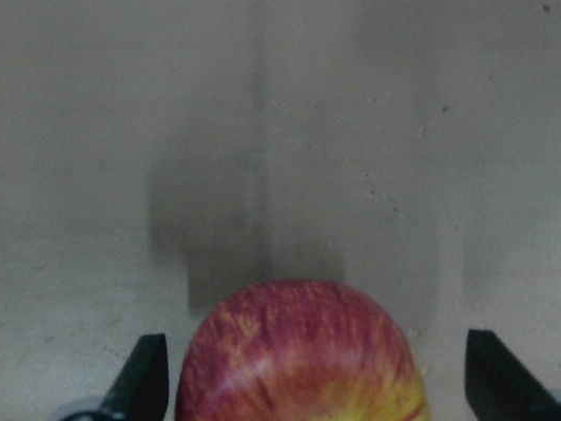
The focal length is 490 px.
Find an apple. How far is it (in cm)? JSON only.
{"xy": [288, 349], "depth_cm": 10.6}
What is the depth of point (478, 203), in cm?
16.6
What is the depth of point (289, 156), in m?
0.160
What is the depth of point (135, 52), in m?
0.154
